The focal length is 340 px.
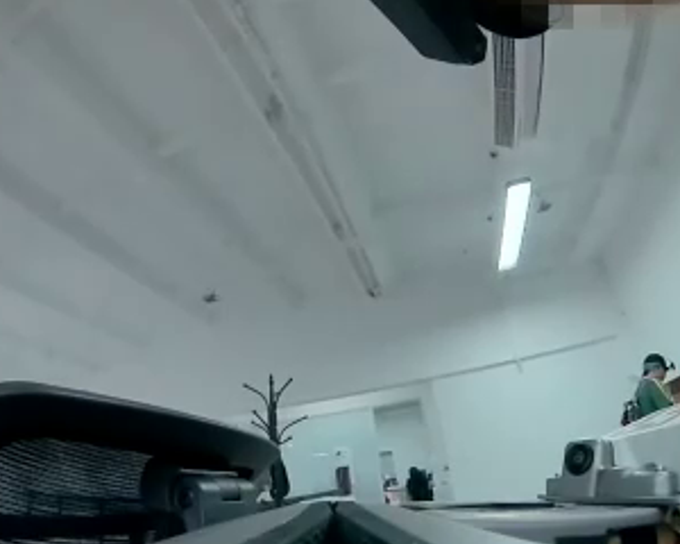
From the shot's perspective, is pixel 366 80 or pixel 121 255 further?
pixel 121 255

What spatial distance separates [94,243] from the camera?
3828 mm

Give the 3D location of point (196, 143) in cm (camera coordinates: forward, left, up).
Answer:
(307.8, 133.0, 123.8)

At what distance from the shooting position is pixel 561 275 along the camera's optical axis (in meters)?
4.608

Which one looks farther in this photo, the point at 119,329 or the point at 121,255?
the point at 119,329

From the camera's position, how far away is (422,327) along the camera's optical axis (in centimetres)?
487.6

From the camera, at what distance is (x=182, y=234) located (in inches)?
157.33

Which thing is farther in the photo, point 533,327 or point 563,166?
point 533,327

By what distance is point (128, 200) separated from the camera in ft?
11.308

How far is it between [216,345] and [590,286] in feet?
19.694

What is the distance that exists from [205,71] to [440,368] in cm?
436.0

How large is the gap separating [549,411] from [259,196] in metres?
4.551

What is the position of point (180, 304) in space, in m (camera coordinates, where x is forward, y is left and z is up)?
(5.254, 2.596, -0.476)

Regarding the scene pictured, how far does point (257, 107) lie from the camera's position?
8.817 feet

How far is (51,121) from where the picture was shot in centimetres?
251.2

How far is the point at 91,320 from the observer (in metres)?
4.841

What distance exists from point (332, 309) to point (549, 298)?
128.79 inches
